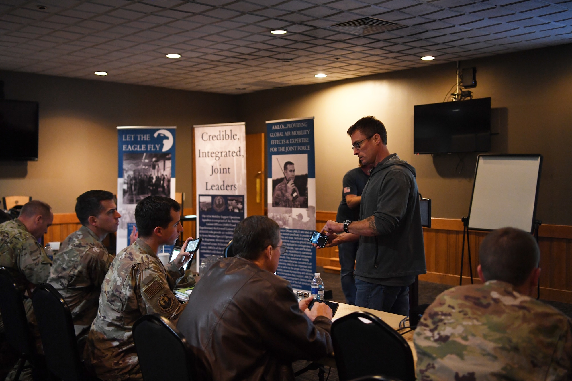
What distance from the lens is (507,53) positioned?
5840 millimetres

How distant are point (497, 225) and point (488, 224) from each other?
132 millimetres

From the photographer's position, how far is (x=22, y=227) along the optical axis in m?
3.35

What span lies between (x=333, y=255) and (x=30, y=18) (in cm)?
511

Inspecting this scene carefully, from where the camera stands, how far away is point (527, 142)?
18.8 feet

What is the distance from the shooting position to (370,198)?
108 inches

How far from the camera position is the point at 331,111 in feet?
25.1

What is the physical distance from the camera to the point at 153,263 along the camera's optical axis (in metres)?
2.20

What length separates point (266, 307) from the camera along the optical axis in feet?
5.37

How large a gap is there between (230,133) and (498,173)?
3108mm

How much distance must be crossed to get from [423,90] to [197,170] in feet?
10.6

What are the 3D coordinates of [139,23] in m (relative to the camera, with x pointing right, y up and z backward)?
(-1.36, 1.55, -4.52)

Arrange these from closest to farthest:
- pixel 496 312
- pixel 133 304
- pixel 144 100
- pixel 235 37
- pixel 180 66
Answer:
pixel 496 312, pixel 133 304, pixel 235 37, pixel 180 66, pixel 144 100

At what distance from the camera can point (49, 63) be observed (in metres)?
6.25

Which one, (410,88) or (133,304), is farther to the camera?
(410,88)

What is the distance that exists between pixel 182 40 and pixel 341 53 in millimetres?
1862

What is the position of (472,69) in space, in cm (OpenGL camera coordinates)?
(234, 152, -609)

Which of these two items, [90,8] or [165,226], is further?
[90,8]

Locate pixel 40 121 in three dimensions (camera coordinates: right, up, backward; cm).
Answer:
(-354, 100, -698)

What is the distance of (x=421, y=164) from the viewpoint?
668 centimetres

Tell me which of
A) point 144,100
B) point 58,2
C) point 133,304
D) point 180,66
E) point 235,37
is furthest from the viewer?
point 144,100

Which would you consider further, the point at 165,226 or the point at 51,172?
the point at 51,172

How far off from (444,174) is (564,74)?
5.89 feet
